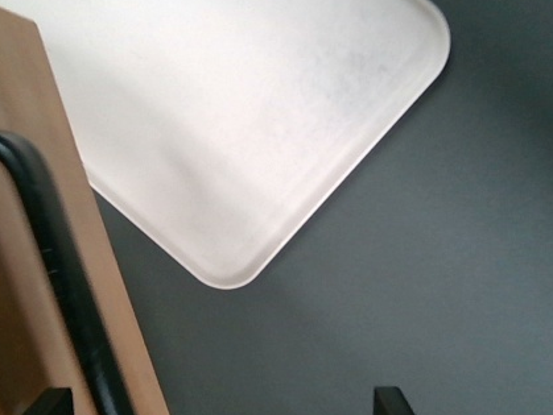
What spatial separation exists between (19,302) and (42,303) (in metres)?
0.012

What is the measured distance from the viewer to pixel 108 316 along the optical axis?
0.219 metres

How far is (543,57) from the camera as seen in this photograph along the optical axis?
372 millimetres

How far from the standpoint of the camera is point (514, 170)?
386mm

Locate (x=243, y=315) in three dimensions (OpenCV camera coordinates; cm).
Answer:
(-2.8, 9.1, 42.5)

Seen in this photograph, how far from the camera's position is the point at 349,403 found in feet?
1.407

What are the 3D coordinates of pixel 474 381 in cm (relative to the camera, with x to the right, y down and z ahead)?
(16.1, 14.2, 41.6)

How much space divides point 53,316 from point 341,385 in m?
0.304

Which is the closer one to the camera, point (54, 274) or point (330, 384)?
point (54, 274)

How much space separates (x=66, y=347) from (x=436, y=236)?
298mm

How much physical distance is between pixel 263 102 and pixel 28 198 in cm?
27.1

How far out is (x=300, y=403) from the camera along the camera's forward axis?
1.421ft

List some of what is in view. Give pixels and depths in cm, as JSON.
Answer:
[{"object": "handle", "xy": [66, 290], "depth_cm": 14.2}]

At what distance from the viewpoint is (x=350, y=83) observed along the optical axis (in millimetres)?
386

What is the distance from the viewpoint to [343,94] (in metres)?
0.387

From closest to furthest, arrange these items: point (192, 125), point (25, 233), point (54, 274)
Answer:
point (54, 274) < point (25, 233) < point (192, 125)

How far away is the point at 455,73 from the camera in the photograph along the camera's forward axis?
378mm
